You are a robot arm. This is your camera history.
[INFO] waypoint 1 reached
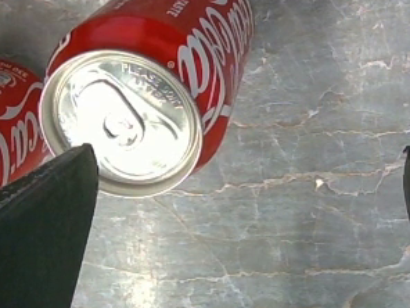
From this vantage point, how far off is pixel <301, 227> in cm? 32.9 cm.
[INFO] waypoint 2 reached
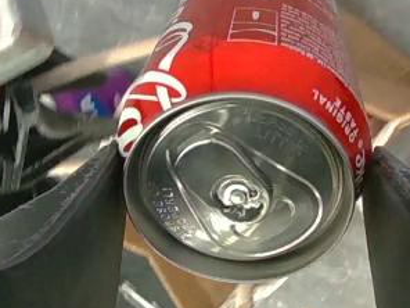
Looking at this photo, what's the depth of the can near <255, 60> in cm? 12.0 cm.
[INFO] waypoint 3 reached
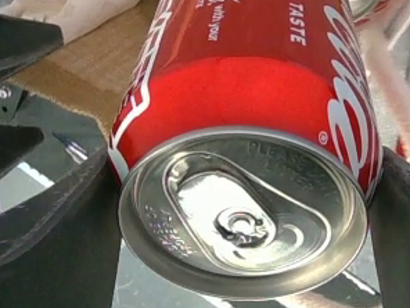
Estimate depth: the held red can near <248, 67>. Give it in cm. 10.9 cm.
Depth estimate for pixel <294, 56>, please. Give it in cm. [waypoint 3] 11.3 cm.
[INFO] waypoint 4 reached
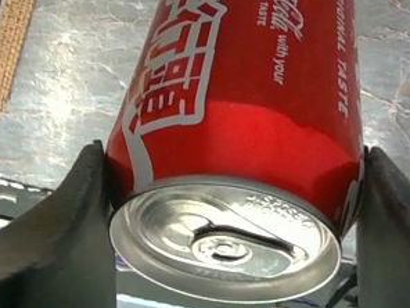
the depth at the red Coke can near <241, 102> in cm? 11.8 cm.
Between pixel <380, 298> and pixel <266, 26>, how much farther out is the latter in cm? 2.5 cm.
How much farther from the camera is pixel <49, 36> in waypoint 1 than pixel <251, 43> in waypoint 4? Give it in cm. 16.4 cm.
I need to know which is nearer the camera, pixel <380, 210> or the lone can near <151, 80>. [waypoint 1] The lone can near <151, 80>.
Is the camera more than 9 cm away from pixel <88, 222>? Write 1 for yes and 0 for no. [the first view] 1
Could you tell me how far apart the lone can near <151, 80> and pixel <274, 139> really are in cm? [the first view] 14.5 cm.
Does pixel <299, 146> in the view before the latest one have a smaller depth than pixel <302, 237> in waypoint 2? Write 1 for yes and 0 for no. 1
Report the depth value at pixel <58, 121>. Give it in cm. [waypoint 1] 18.3 cm.
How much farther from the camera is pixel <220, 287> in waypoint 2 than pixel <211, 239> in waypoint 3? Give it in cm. 29.4 cm.
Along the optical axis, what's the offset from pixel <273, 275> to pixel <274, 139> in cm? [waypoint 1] -5.2 cm.
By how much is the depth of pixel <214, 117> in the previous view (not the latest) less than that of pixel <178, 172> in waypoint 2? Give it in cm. 2.1 cm.
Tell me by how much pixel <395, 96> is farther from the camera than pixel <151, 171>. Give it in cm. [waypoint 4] 11.9 cm.
